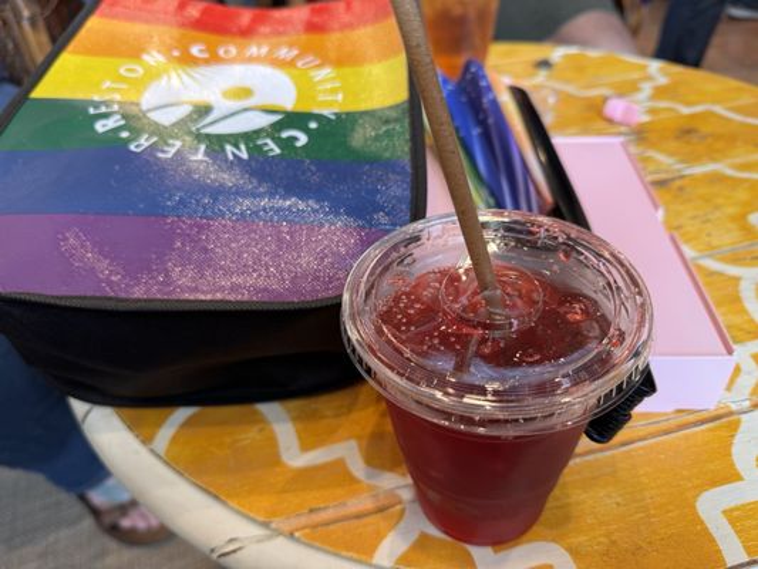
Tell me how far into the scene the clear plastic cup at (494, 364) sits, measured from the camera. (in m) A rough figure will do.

0.31

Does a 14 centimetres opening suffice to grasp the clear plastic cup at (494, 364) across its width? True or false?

true

